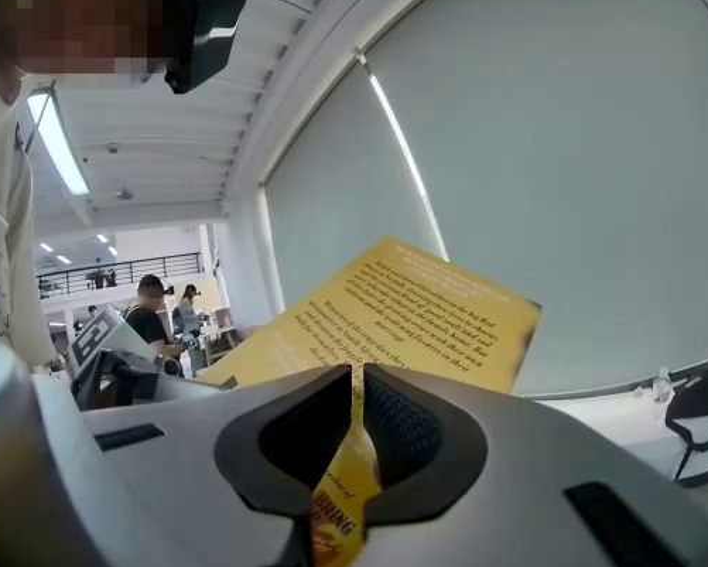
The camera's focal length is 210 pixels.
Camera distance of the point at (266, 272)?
Close to 2008 mm.
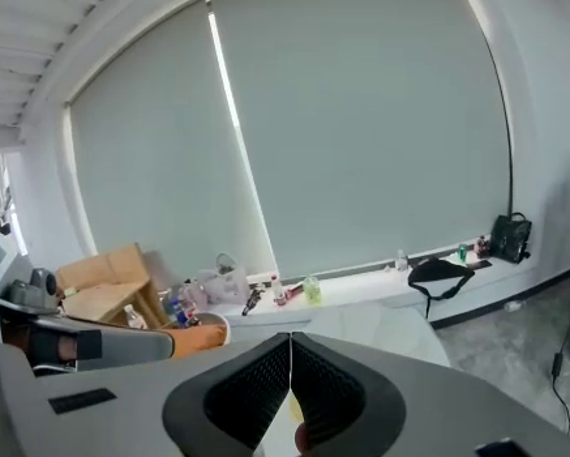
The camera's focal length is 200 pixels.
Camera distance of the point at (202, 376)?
Close to 59 mm.
